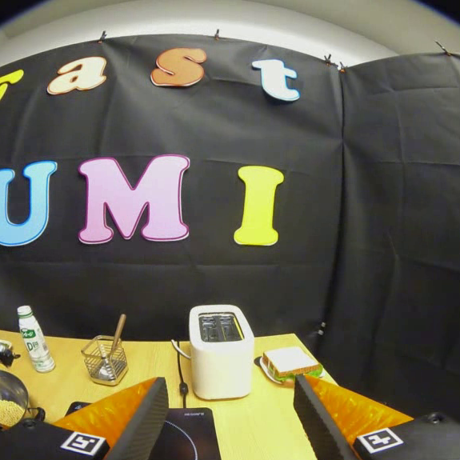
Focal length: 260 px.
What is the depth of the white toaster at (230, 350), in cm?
48.7
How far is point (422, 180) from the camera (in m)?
0.624
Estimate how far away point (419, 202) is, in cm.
65.0
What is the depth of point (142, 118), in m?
0.706
